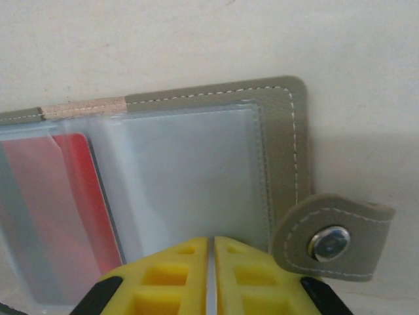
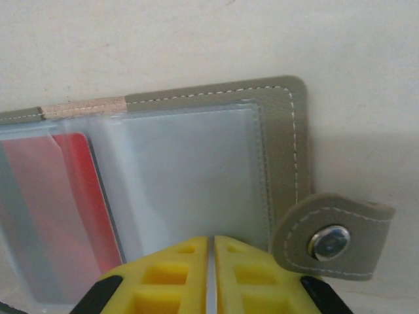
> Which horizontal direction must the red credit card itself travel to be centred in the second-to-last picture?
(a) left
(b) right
b
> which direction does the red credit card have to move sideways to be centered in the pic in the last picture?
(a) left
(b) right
b
